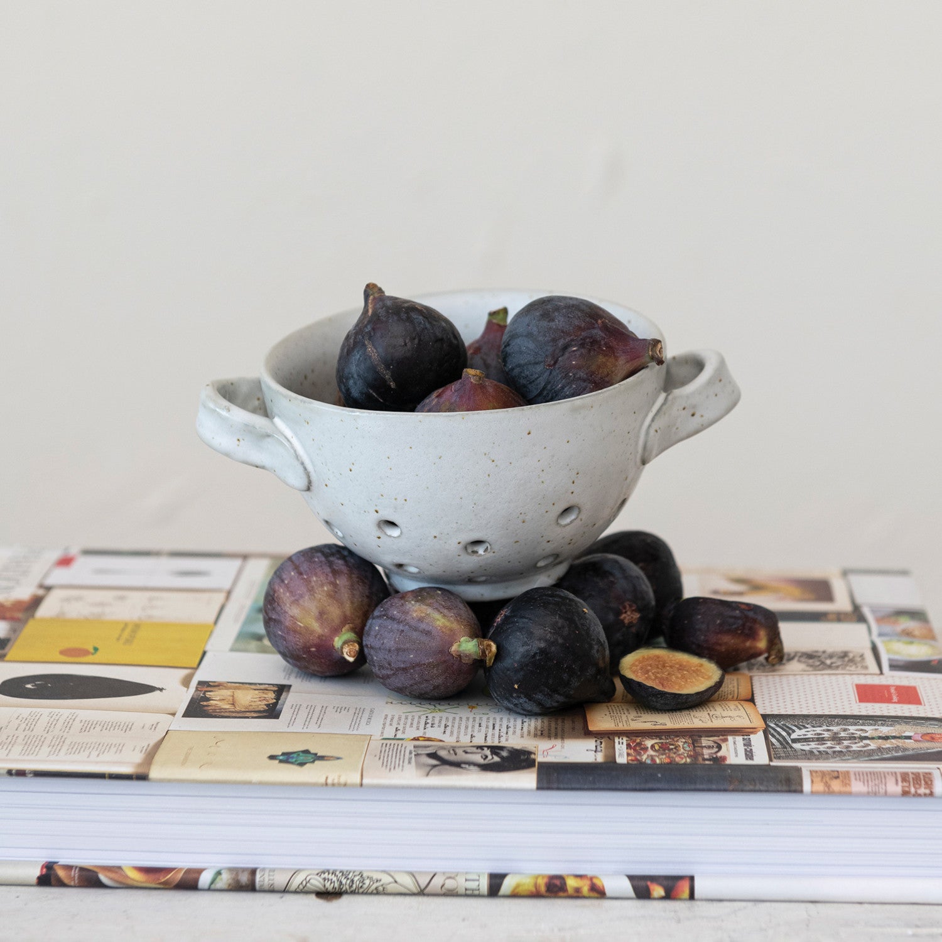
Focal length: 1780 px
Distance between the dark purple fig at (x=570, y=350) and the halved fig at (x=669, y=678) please 10.9 cm
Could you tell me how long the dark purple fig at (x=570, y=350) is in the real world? 5.2 cm
